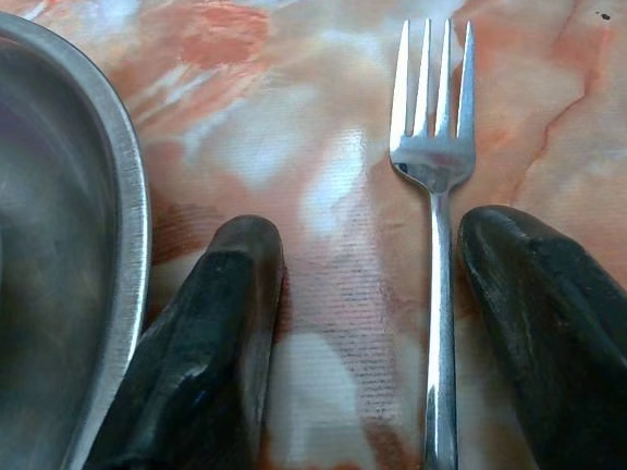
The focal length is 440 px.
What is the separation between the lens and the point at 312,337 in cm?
9.8

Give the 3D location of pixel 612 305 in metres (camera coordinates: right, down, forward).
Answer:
(0.041, 0.010, 0.061)

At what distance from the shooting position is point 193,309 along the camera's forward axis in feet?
0.21

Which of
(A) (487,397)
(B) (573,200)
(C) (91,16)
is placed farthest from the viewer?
(C) (91,16)

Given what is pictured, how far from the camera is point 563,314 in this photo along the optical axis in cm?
6.2

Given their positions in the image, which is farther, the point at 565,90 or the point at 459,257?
the point at 565,90

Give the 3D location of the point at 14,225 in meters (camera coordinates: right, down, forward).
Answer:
(-0.079, -0.002, 0.113)

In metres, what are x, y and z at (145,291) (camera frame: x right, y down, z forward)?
(-0.032, 0.010, 0.081)

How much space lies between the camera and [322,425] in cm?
8.9

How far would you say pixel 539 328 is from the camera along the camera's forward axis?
6.8 centimetres

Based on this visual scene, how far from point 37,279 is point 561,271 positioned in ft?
0.37

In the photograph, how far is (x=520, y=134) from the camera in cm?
12.6

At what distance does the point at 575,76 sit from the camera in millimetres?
138

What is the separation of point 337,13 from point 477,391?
136 mm

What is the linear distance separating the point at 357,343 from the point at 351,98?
0.253ft

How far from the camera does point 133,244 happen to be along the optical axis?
0.272ft

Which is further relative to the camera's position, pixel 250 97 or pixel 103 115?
pixel 250 97

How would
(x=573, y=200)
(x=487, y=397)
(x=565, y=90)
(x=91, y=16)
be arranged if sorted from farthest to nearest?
(x=91, y=16)
(x=565, y=90)
(x=573, y=200)
(x=487, y=397)

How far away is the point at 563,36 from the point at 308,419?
0.15 m

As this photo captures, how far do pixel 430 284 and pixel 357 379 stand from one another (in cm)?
2.8

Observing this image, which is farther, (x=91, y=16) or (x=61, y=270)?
(x=91, y=16)

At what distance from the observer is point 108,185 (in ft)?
0.34

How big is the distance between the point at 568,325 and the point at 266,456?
6.0cm
